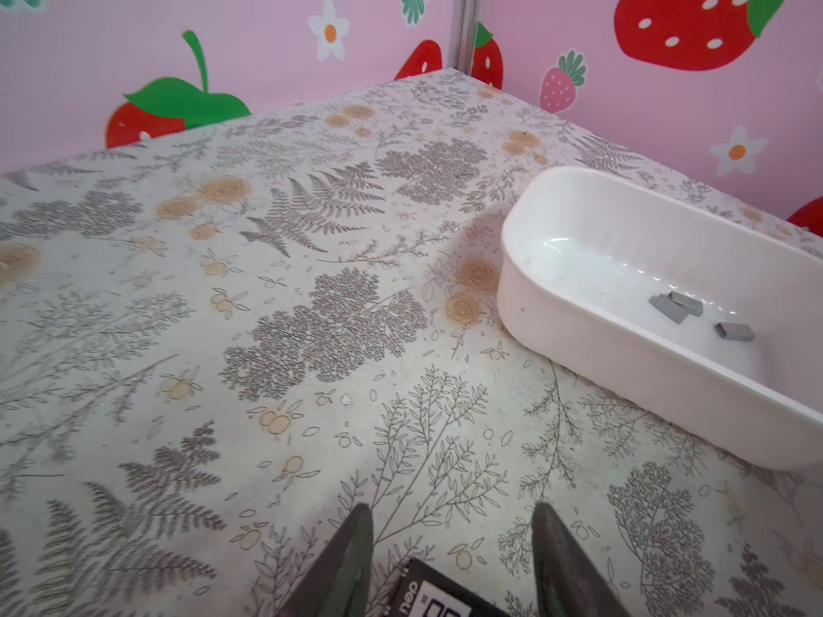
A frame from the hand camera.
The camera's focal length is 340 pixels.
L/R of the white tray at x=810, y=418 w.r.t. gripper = Right
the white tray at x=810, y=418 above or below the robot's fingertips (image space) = Above
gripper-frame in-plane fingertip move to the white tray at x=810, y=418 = Right 17.3 cm, then down 2.4 cm
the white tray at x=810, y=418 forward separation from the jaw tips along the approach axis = 6.5 cm
